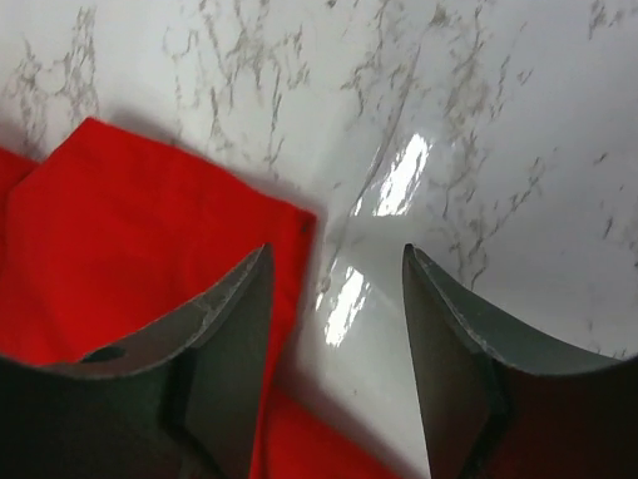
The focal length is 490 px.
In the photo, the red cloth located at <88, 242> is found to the left of the gripper.
